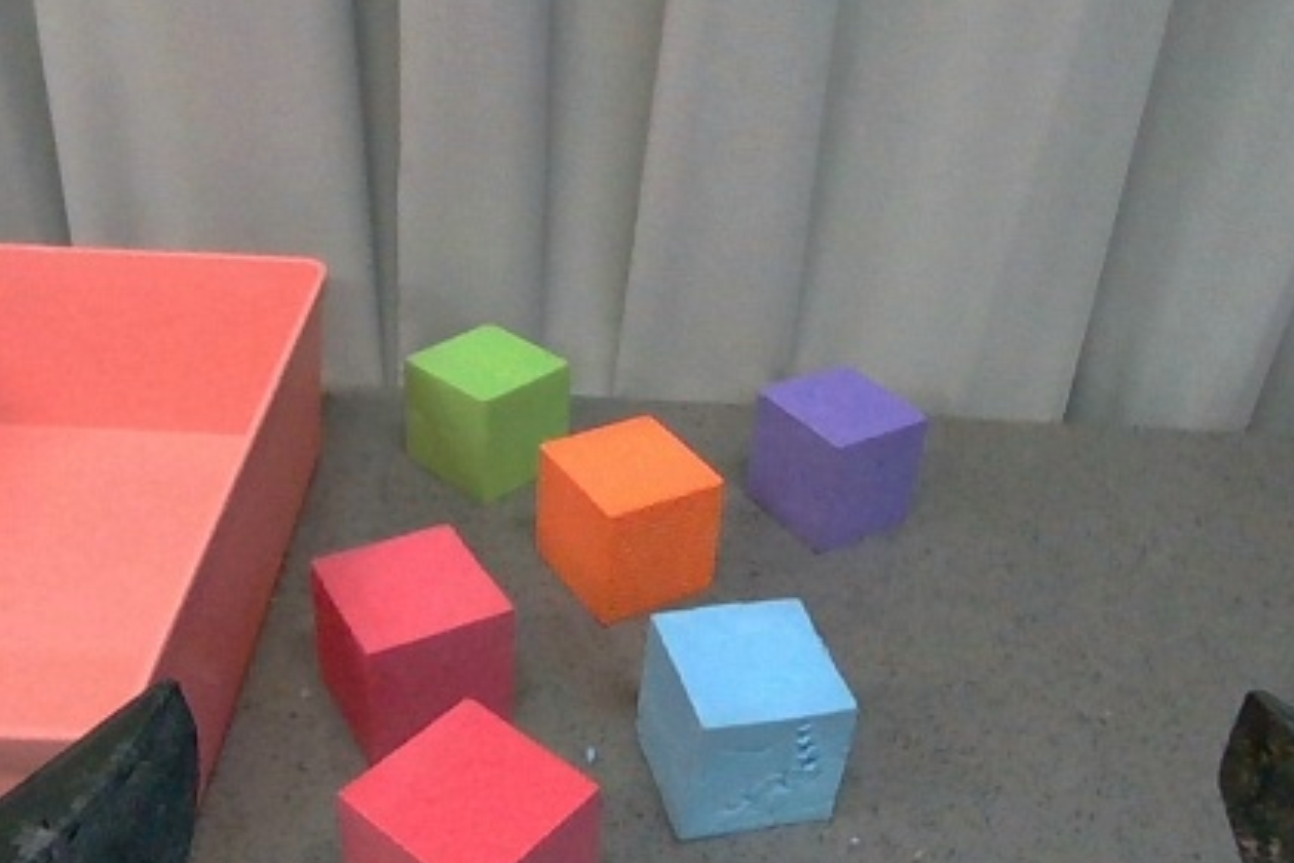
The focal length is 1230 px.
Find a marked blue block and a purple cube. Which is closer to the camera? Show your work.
Marked blue block: at (750, 704), depth: about 42.8 cm
Purple cube: at (839, 442), depth: about 57.8 cm
Depths: 42.8 < 57.8
Closer to the camera: marked blue block
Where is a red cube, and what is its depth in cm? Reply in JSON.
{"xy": [476, 827], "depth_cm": 37.6}
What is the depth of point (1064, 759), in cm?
49.7
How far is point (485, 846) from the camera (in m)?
0.371
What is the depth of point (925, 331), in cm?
70.2
